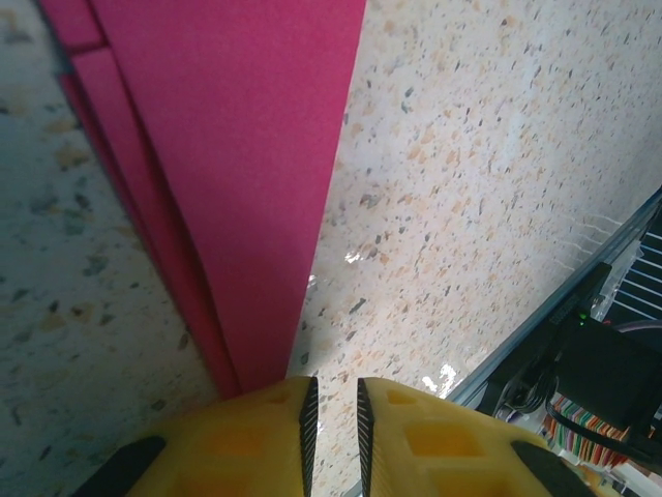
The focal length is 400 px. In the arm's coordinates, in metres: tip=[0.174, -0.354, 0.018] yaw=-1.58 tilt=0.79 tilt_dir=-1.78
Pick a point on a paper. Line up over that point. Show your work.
Paper: pixel (238, 155)
Spot straight below the gripper: (311, 374)
Offset right in the image ≈ -0.012 m
Offset up in the image ≈ 0.059 m
Image right, in the arm's axes = (cos(yaw), sin(yaw)) = (cos(-1.58), sin(-1.58)) = (-0.009, -1.000)
Image up, in the arm's axes = (-sin(yaw), cos(yaw)) = (1.000, -0.009)
Move = offset right · image right + offset up · image up = -0.012 · (-0.009, -1.000) + 0.059 · (1.000, -0.009) = (0.059, 0.011) m
Target = tip + move = (0.174, -0.354) + (0.059, 0.011) = (0.233, -0.343) m
Distance to move = √(0.059² + 0.011²) = 0.060 m
Already lined up (within 0.02 m)? 0.060 ≥ 0.02, so no
